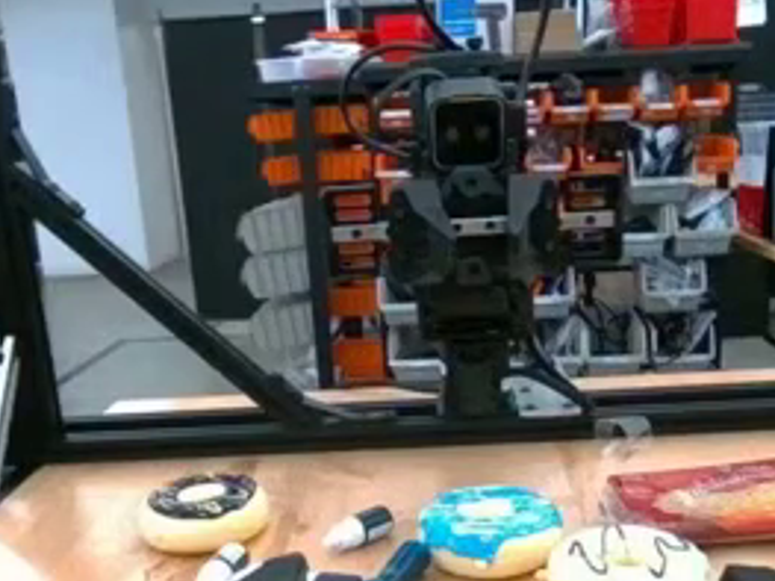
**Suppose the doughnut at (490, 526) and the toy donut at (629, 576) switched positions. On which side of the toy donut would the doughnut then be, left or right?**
right

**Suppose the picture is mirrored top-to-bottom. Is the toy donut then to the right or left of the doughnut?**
right

